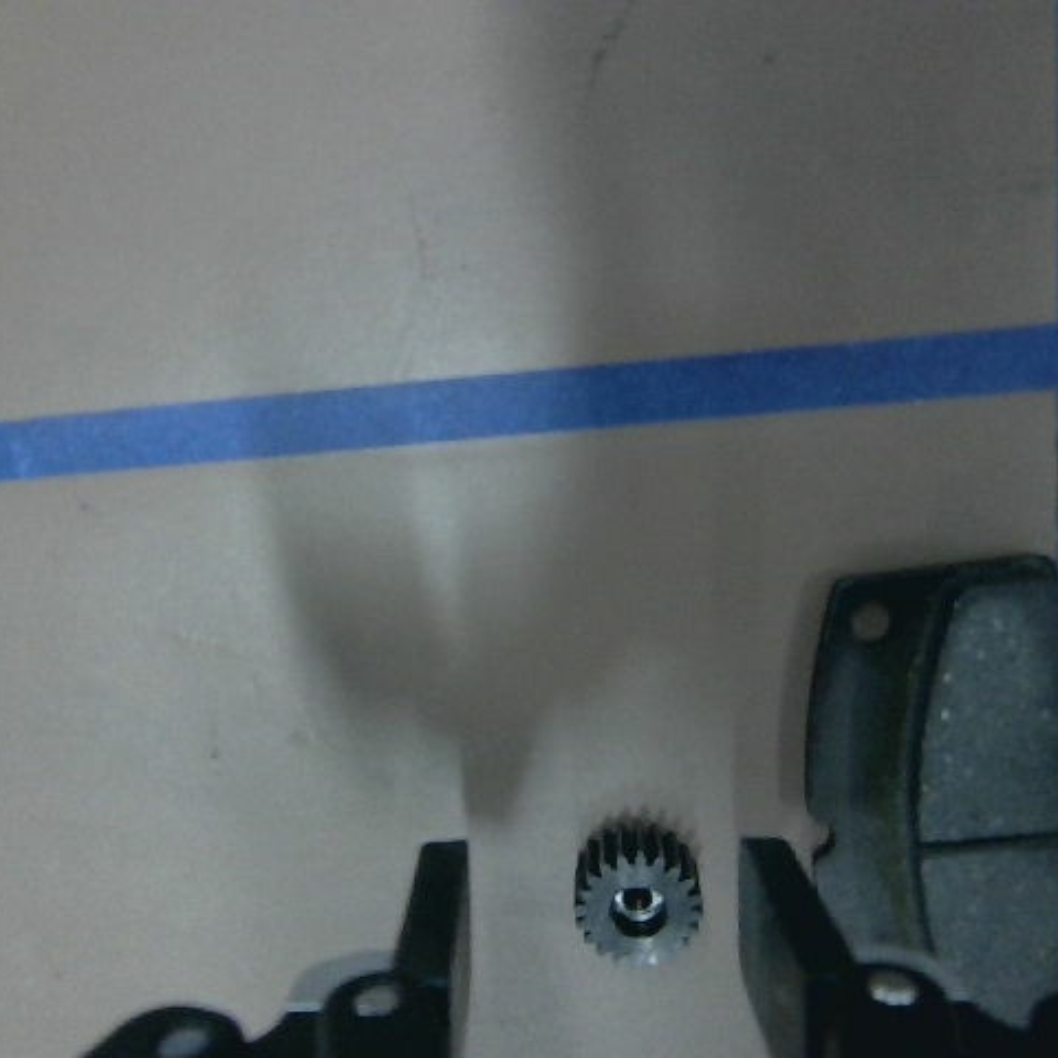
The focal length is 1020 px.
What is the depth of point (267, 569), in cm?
17.2
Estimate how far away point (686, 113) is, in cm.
15.2
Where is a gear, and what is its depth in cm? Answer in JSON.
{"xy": [638, 876], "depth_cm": 17.2}
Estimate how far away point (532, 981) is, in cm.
18.8
